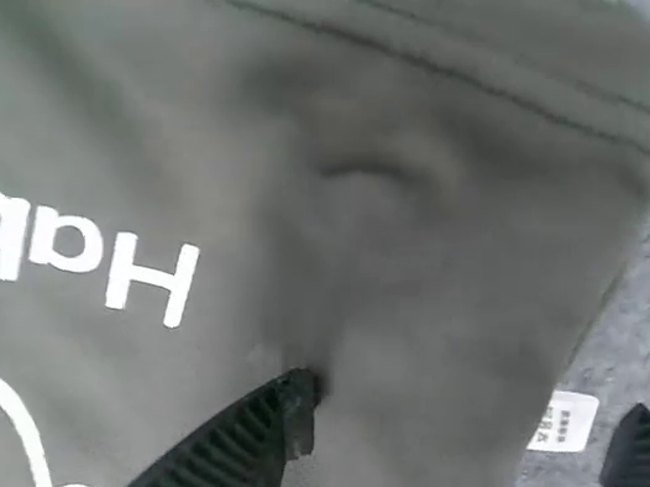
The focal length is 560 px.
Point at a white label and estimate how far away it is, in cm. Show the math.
Position in the image: (560, 422)
Opposite edges: (543, 416), (589, 432)
Size in the image = √((589 − 543)² + (432 − 416)²) = 49 px
True size ≈ 1.3 cm
Depth = focal length × true size / size in the image = 560 × 1.3 / 49 = 14.9 cm
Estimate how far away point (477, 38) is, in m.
0.118
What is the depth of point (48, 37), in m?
0.115
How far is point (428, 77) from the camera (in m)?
0.121
